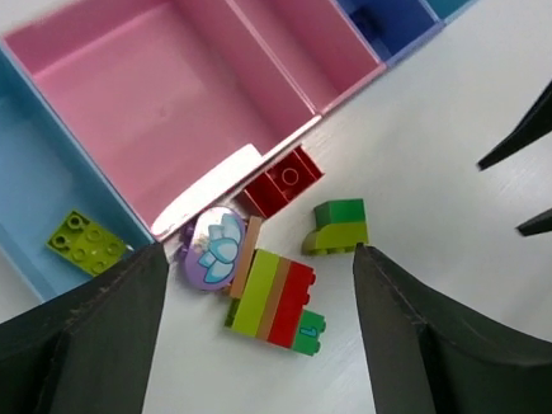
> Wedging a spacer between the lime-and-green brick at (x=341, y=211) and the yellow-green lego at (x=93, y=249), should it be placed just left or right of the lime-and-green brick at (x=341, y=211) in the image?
Left.
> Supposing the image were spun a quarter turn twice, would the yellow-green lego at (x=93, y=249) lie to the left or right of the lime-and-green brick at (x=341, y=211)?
Right.
